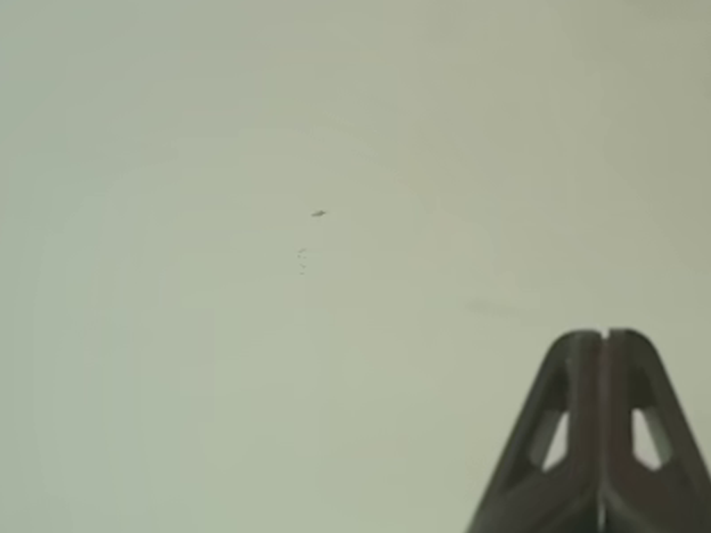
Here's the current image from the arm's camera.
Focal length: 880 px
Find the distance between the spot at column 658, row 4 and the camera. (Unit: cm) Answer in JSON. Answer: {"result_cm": 57.4}
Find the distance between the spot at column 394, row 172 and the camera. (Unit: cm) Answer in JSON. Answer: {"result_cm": 64.9}
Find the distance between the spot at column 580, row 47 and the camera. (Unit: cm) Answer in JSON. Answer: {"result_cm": 59.5}
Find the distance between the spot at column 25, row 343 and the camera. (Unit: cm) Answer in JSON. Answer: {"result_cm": 73.4}
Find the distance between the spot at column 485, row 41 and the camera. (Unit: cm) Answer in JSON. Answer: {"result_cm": 60.5}
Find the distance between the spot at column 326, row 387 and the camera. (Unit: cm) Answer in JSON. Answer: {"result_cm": 72.2}
